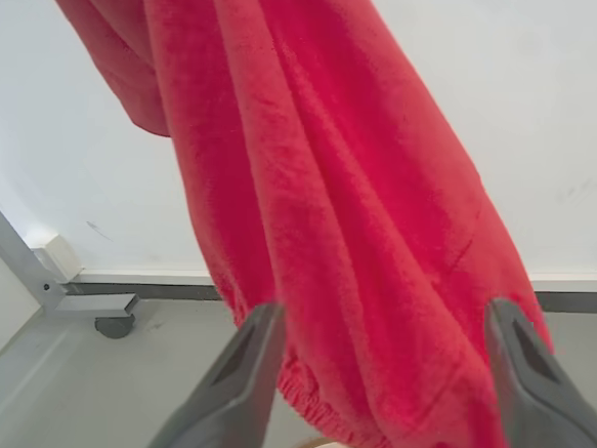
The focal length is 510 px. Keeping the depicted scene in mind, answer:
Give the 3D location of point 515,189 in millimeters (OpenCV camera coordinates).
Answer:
(282, -49, 631)

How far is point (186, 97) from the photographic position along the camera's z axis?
0.15m

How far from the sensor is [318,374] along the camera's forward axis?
0.15 m

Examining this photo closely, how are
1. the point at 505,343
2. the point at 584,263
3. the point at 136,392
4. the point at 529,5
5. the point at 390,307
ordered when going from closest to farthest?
the point at 505,343 → the point at 390,307 → the point at 529,5 → the point at 584,263 → the point at 136,392

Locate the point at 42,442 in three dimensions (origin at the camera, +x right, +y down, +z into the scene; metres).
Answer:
(-0.412, 0.354, 0.853)

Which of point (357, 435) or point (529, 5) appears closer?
point (357, 435)

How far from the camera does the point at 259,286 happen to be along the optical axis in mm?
163

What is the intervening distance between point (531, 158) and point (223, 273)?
544 millimetres

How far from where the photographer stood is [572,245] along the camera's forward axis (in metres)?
0.64

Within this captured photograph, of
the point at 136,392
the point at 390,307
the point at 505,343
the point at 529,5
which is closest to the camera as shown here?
the point at 505,343

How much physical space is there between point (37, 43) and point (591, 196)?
0.80 metres

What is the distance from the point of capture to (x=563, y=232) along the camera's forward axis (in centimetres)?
63.0

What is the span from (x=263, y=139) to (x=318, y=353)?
0.203ft

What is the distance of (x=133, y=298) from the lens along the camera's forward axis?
971 millimetres

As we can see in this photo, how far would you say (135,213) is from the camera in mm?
955

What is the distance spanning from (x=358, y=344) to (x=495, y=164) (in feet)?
1.80

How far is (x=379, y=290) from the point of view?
0.14m

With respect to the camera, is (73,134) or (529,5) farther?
(73,134)

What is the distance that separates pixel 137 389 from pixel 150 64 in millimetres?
820

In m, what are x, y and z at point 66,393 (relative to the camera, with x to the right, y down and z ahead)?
(-0.404, 0.299, 0.933)

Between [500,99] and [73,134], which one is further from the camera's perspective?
[73,134]

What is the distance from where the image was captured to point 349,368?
0.485 ft

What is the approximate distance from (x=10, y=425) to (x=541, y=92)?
980 millimetres
